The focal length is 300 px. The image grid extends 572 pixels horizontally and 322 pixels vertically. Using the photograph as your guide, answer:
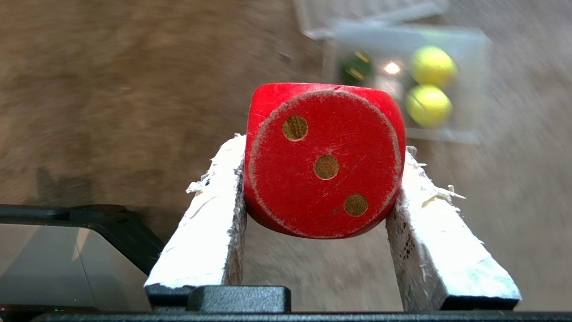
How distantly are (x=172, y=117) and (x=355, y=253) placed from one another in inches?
17.32

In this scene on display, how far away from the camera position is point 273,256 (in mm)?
567

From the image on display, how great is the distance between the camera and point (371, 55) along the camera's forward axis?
55.8 cm

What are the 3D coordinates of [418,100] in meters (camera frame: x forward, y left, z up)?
(0.516, -0.234, 0.107)

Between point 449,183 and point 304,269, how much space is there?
327mm

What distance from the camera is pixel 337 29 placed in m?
0.527

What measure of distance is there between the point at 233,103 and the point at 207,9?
0.185m

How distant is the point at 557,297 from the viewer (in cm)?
57.9

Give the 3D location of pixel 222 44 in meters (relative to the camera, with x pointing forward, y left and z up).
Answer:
(0.561, 0.122, 0.221)

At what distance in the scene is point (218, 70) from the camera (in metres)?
0.562

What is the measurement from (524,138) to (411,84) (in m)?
0.248

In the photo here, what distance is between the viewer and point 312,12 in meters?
0.555

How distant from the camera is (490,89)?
22.15 inches

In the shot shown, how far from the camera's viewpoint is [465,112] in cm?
50.9

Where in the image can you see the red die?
(323,159)
